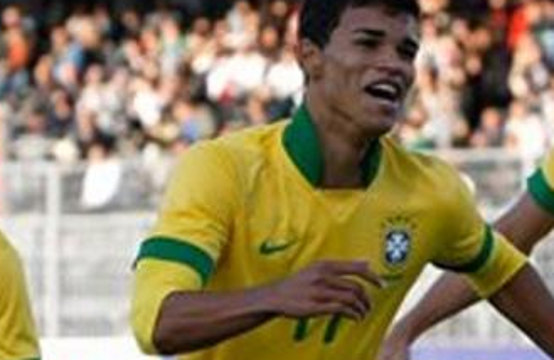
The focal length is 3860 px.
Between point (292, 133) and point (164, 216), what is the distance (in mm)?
454

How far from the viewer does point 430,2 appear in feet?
142

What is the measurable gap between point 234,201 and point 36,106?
34.4 meters

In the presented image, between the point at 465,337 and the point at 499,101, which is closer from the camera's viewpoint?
the point at 465,337

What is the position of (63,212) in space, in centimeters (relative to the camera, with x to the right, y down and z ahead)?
(-190, 29, 3426)

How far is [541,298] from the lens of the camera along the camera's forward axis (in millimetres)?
9493

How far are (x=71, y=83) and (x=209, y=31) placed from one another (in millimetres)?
1900

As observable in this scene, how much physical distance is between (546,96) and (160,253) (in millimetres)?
30226

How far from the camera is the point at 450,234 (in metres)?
9.17

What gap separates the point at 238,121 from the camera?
41097 millimetres

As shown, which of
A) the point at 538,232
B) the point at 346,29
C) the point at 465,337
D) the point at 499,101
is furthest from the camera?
the point at 499,101

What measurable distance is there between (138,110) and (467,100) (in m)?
3.64

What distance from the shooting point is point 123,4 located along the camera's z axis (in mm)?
48596

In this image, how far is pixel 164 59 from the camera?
143 feet

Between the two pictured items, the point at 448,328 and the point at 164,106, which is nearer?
the point at 448,328

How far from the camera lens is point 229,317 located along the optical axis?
8.05 m

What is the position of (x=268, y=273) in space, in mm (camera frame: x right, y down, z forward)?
(-19, 211, 8703)

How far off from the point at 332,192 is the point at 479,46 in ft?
108

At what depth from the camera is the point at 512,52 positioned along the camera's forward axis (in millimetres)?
41554

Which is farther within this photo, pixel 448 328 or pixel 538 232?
pixel 448 328

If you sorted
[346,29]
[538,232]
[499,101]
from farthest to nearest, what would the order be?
[499,101]
[538,232]
[346,29]

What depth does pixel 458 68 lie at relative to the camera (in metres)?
40.7

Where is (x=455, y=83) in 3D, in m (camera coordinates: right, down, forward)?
(1.87, -1.01, 40.37)
